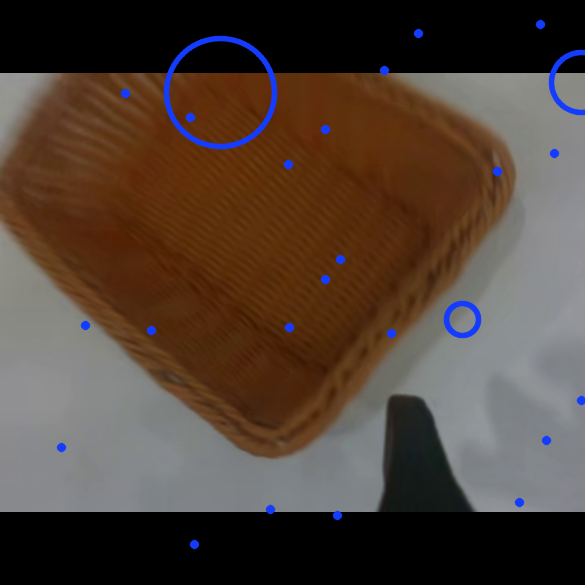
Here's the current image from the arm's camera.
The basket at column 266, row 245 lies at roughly 38 centimeters from the camera.
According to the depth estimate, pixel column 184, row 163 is 41 centimeters from the camera.
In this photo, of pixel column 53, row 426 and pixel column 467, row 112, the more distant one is pixel column 53, row 426.
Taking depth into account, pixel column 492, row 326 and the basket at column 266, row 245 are 15 centimeters apart.
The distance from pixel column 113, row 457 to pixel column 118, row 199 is 19 centimeters.
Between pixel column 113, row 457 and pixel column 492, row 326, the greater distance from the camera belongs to pixel column 113, row 457.
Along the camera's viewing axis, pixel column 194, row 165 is 41 centimeters out.
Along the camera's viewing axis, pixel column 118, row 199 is 42 centimeters out.
